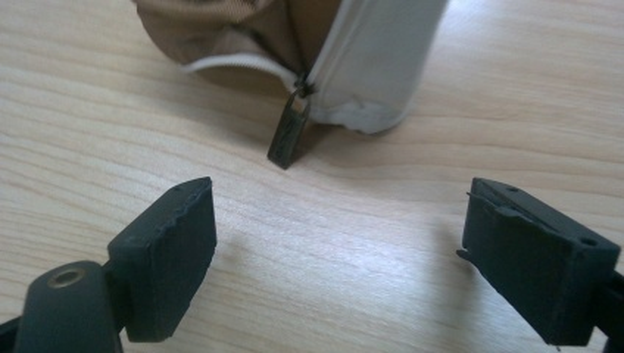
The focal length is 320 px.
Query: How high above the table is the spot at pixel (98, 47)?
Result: It's 0.0 inches up.
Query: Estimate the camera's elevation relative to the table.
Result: The camera is at 4.3 inches.
